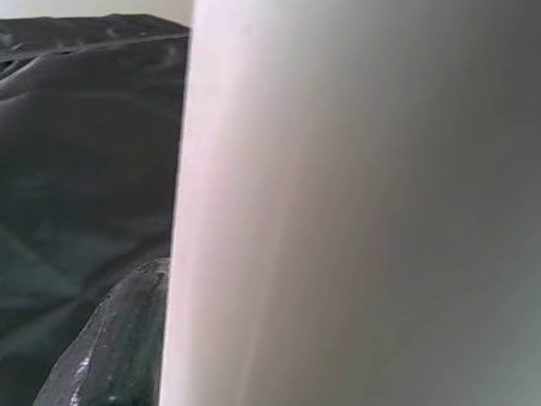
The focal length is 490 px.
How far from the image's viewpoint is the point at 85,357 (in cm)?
6.1

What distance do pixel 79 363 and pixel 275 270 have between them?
30mm

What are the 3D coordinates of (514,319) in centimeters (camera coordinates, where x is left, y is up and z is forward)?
(-2.5, -1.2, 5.2)

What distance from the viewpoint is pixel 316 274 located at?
0.05 m

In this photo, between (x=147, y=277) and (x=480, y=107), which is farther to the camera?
(x=147, y=277)

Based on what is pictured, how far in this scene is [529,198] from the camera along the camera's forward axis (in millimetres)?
47

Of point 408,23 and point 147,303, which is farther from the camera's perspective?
point 147,303

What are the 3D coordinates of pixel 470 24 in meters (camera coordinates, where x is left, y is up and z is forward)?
(-0.017, 0.015, 0.043)

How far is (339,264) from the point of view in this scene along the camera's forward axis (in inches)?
1.96

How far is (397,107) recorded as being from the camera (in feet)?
0.15

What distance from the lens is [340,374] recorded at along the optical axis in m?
0.05

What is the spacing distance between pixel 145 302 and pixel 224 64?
0.04 metres

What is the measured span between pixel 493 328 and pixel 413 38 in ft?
0.10

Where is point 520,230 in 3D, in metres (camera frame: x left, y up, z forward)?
(-0.024, -0.003, 0.048)

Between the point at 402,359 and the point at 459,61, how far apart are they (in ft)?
0.10

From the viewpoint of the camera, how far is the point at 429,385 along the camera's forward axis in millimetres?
54

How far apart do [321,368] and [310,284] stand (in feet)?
0.03

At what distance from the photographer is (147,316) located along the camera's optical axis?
0.07m

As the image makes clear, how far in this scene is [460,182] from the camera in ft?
0.15

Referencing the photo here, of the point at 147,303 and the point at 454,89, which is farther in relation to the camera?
the point at 147,303
